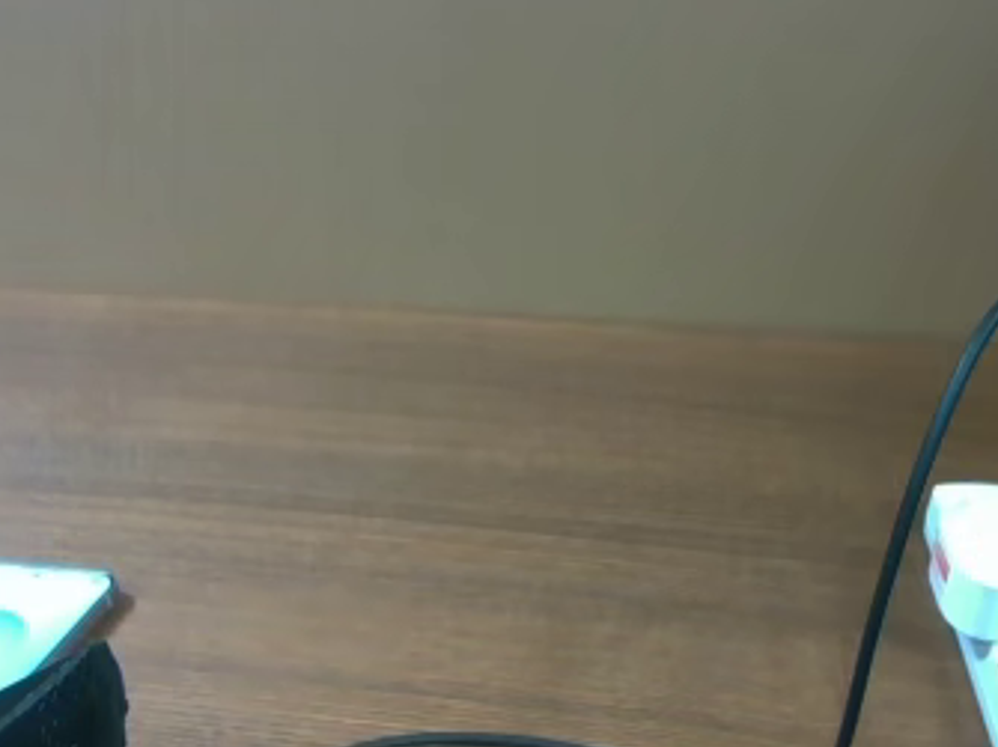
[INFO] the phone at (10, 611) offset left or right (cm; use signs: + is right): -22
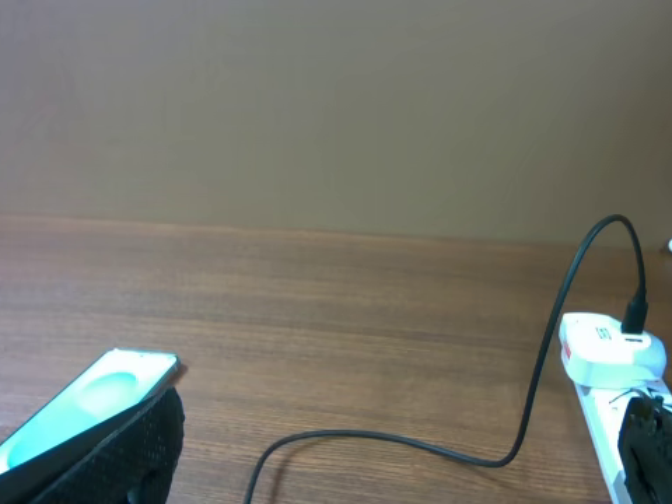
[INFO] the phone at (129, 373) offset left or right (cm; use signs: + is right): -22
